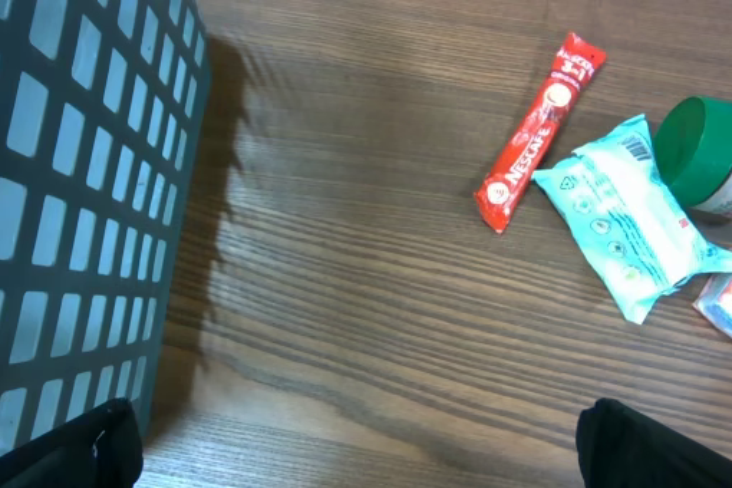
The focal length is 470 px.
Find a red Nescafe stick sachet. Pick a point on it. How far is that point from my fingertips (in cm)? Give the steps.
Where the fingertips would meet: at (360, 423), depth ≈ 9.5 cm
Red Nescafe stick sachet: at (580, 58), depth ≈ 33.4 cm
Ahead = object depth - fingertip depth = 33.4 - 9.5 = 23.9 cm
Right of the fingertips ≈ 15.6 cm
Down from the fingertips ≈ -17.9 cm
Total distance = √(ahead² + right² + down²) = √(23.9² + 15.6² + (-17.9)²) = 33.7 cm
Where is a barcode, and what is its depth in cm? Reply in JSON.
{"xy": [633, 144], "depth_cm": 30.1}
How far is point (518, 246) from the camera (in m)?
0.331
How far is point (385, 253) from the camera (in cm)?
33.6
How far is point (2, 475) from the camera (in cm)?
6.3
